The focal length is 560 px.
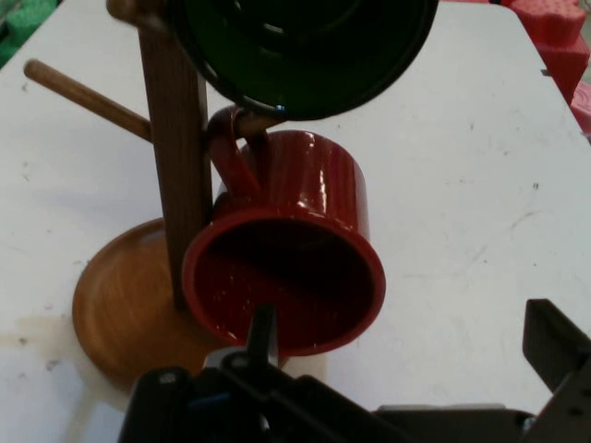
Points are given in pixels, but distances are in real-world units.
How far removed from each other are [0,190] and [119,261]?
15.1 centimetres

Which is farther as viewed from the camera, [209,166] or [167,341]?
[167,341]

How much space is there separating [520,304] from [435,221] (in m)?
0.092

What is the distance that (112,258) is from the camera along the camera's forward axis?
36.7 cm

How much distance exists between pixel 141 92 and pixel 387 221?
290mm

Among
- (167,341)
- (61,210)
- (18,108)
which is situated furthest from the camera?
(18,108)

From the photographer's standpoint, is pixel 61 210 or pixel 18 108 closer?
pixel 61 210

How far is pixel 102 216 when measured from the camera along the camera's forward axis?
1.409 ft

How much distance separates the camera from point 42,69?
24.9 centimetres

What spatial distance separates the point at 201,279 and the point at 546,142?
1.280 feet

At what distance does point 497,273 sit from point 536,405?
0.103 m

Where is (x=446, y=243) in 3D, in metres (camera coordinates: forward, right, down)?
(0.426, 0.114, 0.017)

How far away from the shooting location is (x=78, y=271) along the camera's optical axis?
388mm

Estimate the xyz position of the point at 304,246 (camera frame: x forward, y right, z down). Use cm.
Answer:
(35.0, 0.5, 1.6)

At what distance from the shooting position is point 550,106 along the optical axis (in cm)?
58.2

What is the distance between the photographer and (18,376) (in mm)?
327

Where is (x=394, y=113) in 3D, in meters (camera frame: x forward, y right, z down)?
(0.561, 0.099, -0.108)

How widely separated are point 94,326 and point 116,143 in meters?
0.218

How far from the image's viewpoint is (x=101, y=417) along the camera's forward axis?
311 mm

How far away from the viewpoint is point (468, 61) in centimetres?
64.8

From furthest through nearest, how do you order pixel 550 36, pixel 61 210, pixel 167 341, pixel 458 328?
pixel 550 36 > pixel 61 210 > pixel 458 328 > pixel 167 341

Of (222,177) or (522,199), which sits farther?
(522,199)

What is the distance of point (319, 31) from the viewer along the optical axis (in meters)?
0.259
